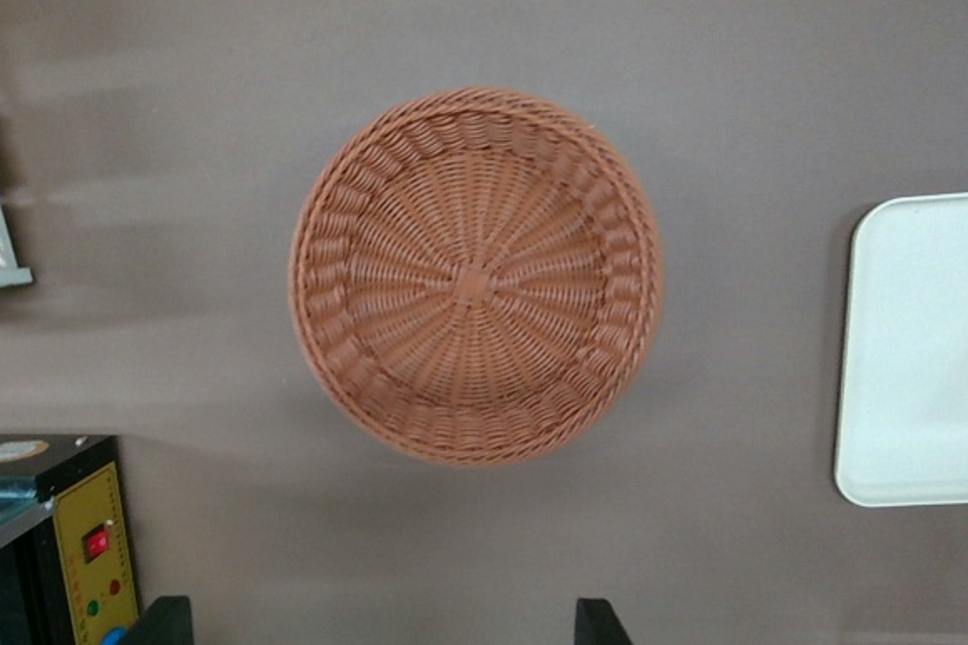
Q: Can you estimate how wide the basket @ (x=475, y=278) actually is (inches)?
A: 11.5 inches
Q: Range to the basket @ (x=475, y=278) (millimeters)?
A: 548 millimeters
